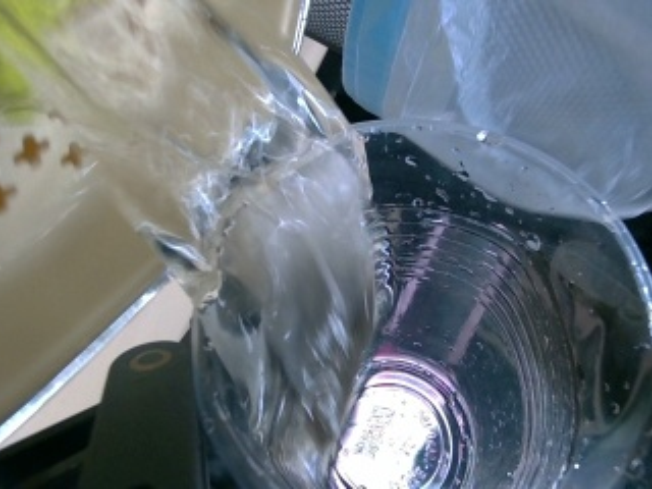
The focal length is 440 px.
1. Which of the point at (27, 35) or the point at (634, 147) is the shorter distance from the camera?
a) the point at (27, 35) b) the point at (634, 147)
a
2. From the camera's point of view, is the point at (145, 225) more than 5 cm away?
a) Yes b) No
a
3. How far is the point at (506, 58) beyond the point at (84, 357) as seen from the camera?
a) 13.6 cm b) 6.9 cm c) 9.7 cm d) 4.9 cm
b
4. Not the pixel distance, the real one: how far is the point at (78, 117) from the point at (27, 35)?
2.0 cm
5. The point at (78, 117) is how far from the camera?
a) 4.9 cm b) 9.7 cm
b
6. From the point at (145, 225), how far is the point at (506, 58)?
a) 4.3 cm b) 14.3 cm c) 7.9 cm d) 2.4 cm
b
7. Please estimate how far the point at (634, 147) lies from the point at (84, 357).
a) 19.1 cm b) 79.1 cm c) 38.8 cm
a
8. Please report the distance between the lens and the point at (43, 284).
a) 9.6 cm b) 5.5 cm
a
